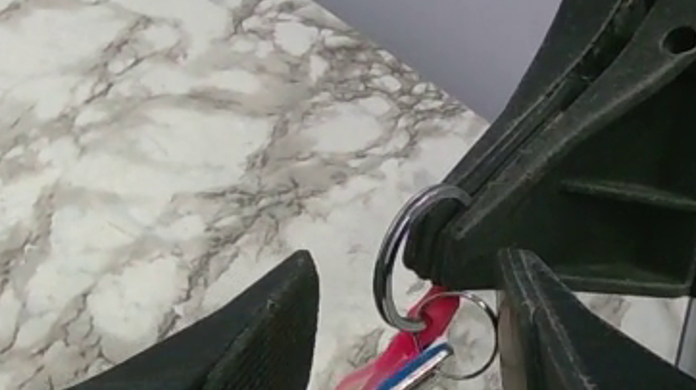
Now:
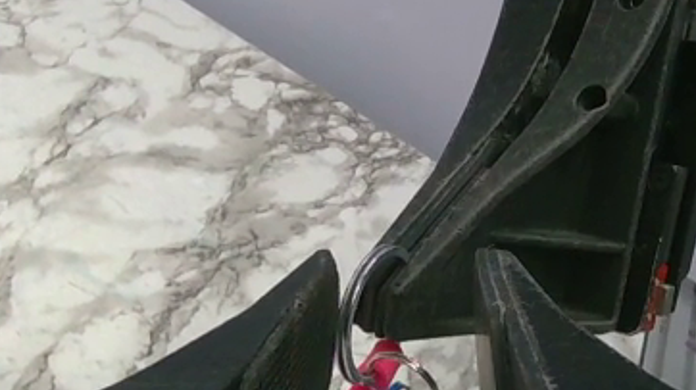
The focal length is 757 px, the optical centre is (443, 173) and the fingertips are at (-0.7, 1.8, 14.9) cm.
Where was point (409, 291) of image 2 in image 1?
[471, 236]
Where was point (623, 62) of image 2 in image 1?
out of view
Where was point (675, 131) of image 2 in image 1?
out of view
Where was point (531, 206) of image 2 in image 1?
[606, 155]
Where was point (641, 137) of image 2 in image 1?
out of view
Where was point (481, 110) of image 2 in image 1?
[557, 49]
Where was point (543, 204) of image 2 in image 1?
[619, 154]
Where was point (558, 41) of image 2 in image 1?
out of view
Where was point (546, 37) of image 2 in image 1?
out of view
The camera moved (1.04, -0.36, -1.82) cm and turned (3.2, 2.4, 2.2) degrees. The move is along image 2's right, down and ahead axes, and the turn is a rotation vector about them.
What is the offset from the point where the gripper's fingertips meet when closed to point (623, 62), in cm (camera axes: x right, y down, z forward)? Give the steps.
In image 1: out of view, so can't triangulate
Estimated depth ≈ 20.0 cm
Right of the camera = (x − centre x) × depth ÷ focal length = (623 − 443) × 20.0 ÷ 757 = 4.8 cm
Down from the camera = (y − centre y) × depth ÷ focal length = (62 − 173) × 20.0 ÷ 757 = -2.9 cm
Offset = (right, down, depth) − fingertips = (4.8, -2.9, 20.0) − (-0.7, 1.8, 14.9) = (5.5, -4.7, 5.1) cm
Would the fingertips close on that exact spot? no
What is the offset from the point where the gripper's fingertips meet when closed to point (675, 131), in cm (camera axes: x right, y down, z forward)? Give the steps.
In image 1: out of view, so can't triangulate
Estimated depth ≈ 22.5 cm
Right of the camera = (x − centre x) × depth ÷ focal length = (675 − 443) × 22.5 ÷ 757 = 6.9 cm
Down from the camera = (y − centre y) × depth ÷ focal length = (131 − 173) × 22.5 ÷ 757 = -1.2 cm
Offset = (right, down, depth) − fingertips = (6.9, -1.2, 22.5) − (-0.7, 1.8, 14.9) = (7.6, -3.0, 7.6) cm
Would the fingertips close on that exact spot? no
